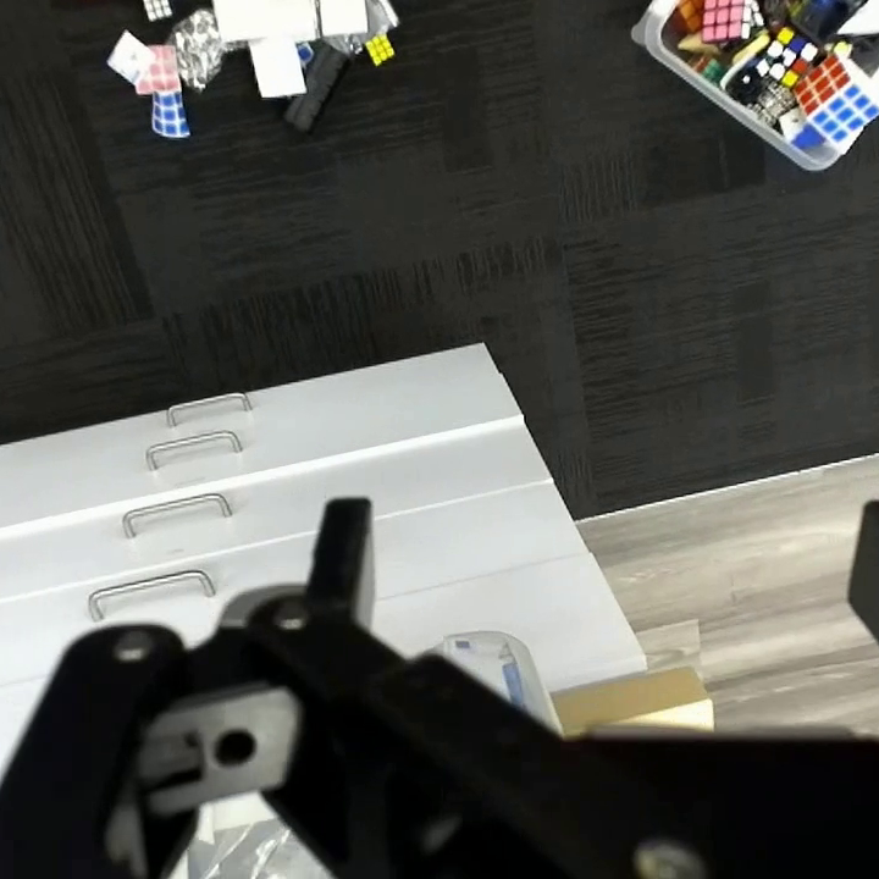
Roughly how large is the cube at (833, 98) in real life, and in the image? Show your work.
Actual span ≈ 11.0 cm
Endpoints: (809, 73), (862, 127)
Span in pixels = sqrt((862 - 809)^2 + (127 - 73)^2) = 76 px
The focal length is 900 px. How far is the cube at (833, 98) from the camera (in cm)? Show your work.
Distance from the camera = focal length * actual span / span in pixels = 900 * 11.0 / 76 = 130.3 cm
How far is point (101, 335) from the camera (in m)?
1.343
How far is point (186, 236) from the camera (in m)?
1.296
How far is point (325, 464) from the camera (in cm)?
104.7
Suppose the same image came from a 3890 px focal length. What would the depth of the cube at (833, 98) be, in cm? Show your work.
Distance from the camera = focal length * actual span / span in pixels = 3890 * 11.0 / 76 = 563.0 cm
